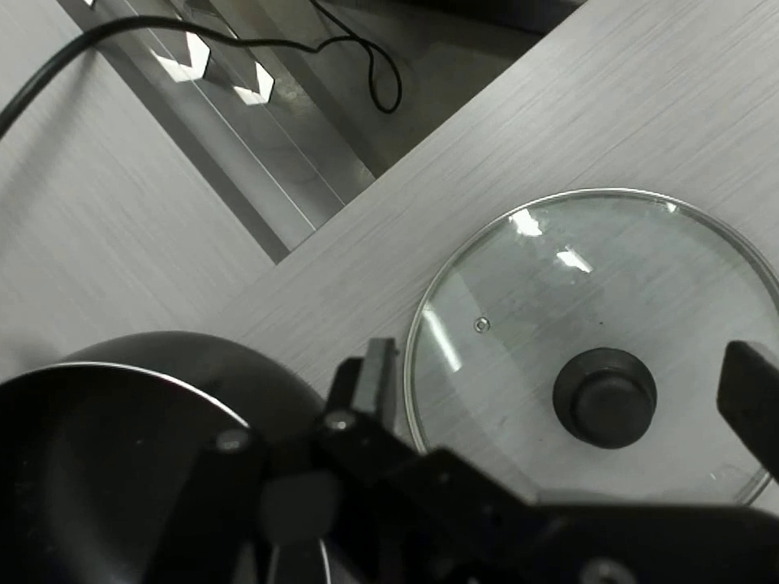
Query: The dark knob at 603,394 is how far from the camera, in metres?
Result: 0.332 m.
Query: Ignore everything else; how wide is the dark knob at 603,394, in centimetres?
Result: 5.7 cm.
